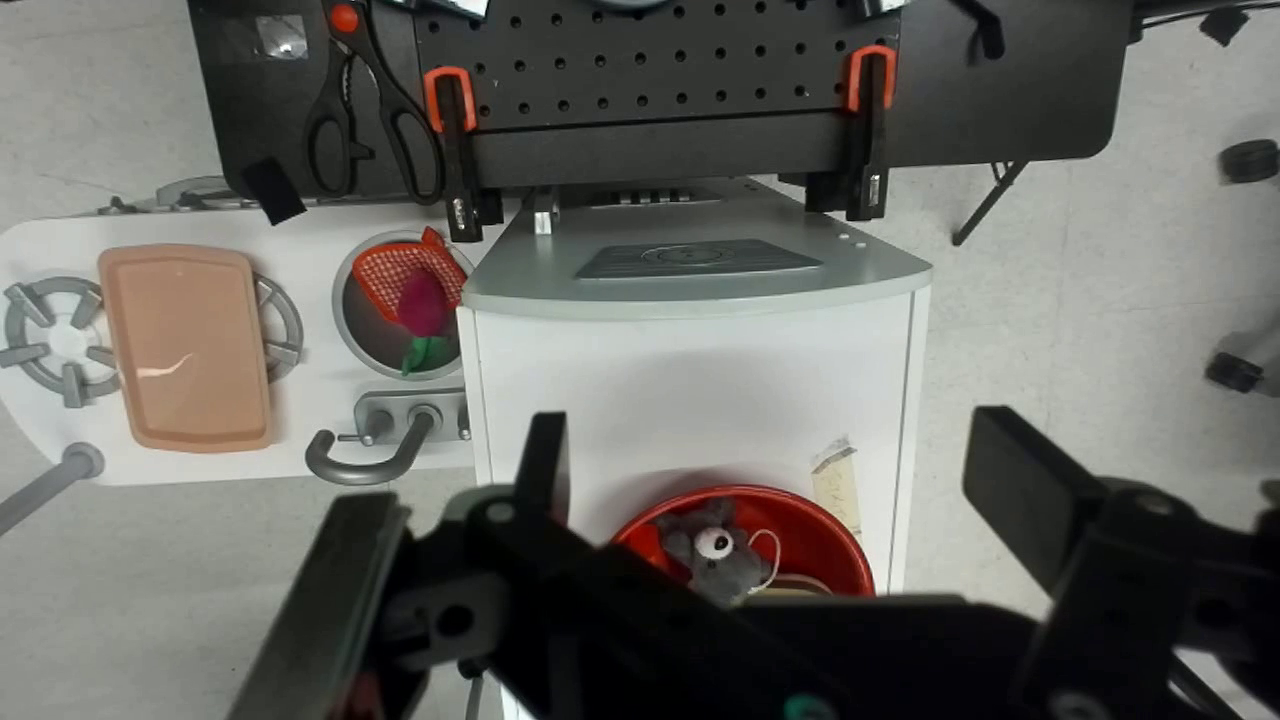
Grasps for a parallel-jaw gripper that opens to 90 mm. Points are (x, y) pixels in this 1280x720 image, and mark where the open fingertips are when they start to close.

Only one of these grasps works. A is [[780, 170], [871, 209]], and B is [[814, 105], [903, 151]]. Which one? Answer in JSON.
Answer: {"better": "B", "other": "blocked"}

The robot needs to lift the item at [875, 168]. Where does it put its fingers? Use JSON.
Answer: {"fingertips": [[837, 135], [888, 138]]}

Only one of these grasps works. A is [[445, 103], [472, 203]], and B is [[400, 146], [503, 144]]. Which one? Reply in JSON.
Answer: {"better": "B", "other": "too_narrow"}

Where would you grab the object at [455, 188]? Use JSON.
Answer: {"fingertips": [[433, 155], [487, 154]]}

